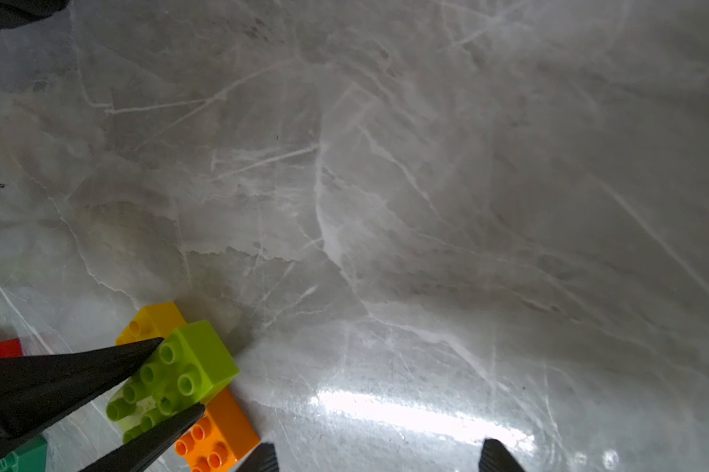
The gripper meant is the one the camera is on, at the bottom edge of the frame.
what's the side-to-side gap from the fingers to the lime green brick located at (189, 368) Answer: Looks like 9.0 cm left.
left or right of the jaws: the orange brick located at (221, 437) Answer: My answer: left.
how far is the orange brick located at (221, 437) in front of gripper along the direction its pointing Answer: Still 5.4 cm.
Given the gripper's current pointing direction, how far ahead of the fingertips is the lime green brick located at (189, 368)? Answer: Roughly 5.9 cm ahead of the tips.
